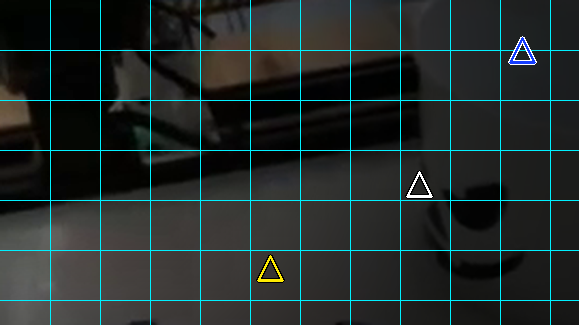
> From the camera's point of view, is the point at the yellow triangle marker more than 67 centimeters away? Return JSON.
{"result": false}
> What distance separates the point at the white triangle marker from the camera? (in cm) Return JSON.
{"result_cm": 42.7}
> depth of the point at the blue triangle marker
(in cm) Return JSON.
{"result_cm": 37.9}
